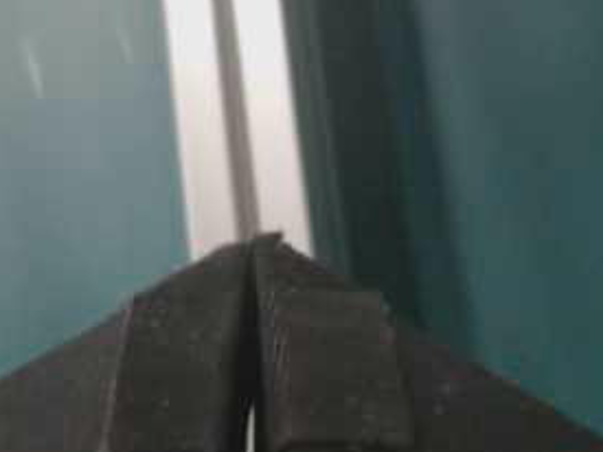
depth reading for the spot at [3, 174] - 16 inches
the spot at [371, 36] distance from lens - 16 inches
est. distance the spot at [437, 115] to the spot at [1, 130] - 5 inches
distance camera to the spot at [555, 97] - 15 inches
